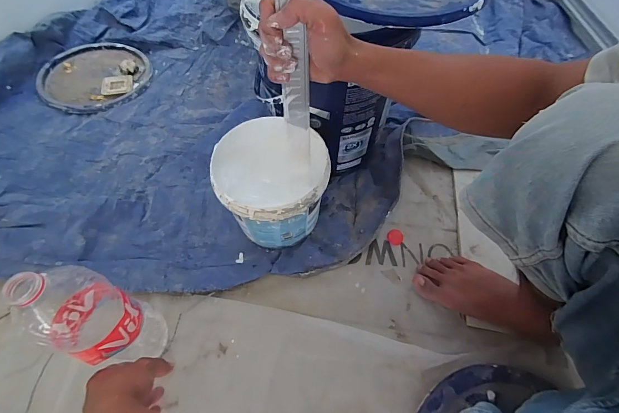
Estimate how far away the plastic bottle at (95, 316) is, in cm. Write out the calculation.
Edges: (5, 282), (166, 346)
Actual size ≈ 23.3 cm
Apparent size = √((166 − 5)² + (346 − 282)²) = 173 px
Focal length ≈ 320 px
Distance = focal length × actual size ÷ apparent size = 320 × 23.3 ÷ 173 = 43.1 cm
